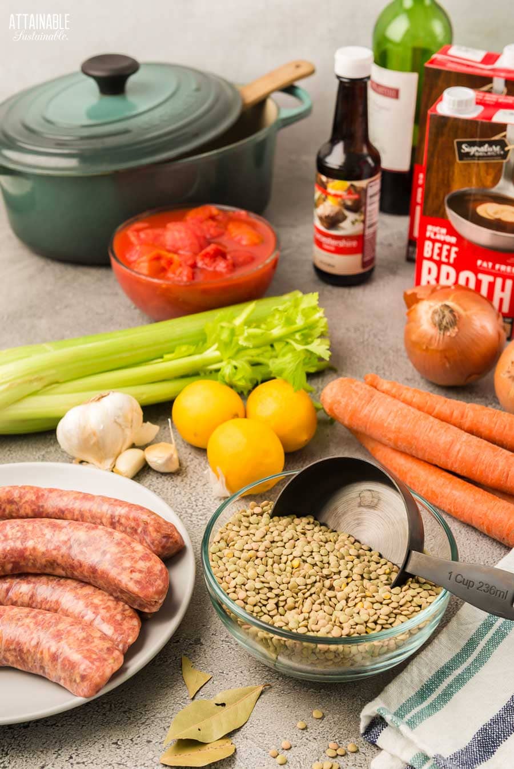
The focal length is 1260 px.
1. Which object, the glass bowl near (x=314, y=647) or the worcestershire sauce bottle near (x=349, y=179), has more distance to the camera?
the worcestershire sauce bottle
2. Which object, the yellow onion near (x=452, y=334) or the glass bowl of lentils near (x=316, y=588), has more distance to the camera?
the yellow onion
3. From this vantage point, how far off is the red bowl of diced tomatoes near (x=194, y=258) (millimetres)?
1072 mm
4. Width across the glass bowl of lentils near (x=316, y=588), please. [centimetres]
15.4 cm
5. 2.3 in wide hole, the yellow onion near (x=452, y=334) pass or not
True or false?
false
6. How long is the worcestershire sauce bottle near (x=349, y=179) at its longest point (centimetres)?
20.8 cm
